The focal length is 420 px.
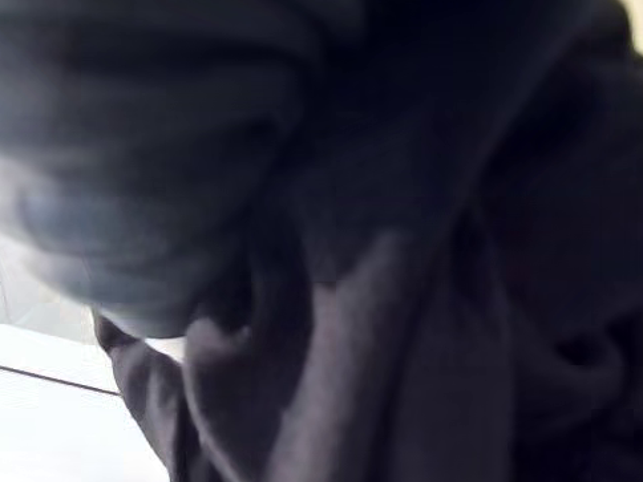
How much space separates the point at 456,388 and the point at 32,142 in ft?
0.238

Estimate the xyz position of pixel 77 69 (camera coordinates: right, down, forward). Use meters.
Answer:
(-0.032, -0.022, 0.057)

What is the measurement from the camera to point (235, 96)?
0.212ft

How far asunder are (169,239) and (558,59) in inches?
2.70

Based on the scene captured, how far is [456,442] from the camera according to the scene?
60 mm

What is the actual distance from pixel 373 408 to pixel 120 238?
0.051 meters

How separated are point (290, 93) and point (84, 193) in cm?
3.7

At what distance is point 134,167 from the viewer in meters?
0.066

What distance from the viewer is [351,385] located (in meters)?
0.062

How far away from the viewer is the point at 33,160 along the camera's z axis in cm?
6.5

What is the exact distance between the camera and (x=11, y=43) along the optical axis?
0.179ft

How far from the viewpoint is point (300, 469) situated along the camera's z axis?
66 millimetres

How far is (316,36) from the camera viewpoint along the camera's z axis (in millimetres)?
65

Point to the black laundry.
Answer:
[443, 272]

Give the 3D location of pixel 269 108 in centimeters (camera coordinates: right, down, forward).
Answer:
(-0.8, -2.0, 6.7)
